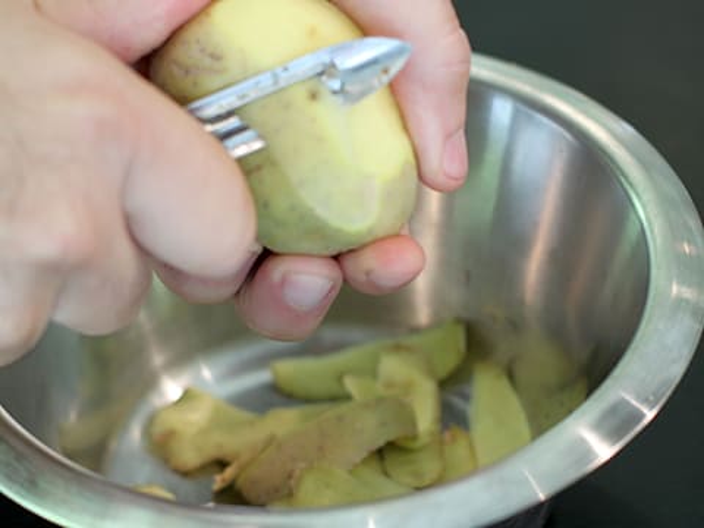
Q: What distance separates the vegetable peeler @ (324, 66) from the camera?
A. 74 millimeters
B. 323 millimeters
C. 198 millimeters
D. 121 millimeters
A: B
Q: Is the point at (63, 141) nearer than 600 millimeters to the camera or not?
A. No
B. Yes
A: B
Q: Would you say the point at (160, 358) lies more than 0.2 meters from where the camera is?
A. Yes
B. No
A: A
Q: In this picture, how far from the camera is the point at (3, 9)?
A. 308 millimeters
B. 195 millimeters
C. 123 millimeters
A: A
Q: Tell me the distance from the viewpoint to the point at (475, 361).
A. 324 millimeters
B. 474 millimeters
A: B
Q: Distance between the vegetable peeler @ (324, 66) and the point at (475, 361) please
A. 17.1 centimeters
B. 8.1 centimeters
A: A
